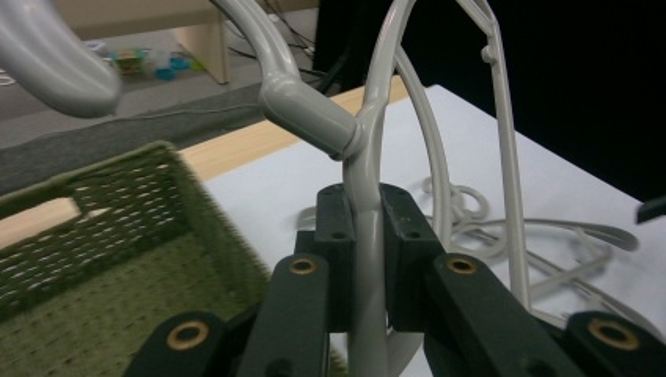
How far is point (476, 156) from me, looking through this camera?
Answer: The camera is 0.578 meters from point (476, 156).
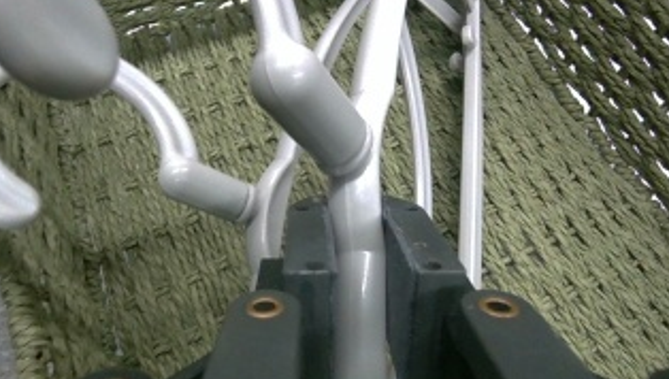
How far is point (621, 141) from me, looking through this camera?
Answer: The camera is 0.230 meters from point (621, 141).
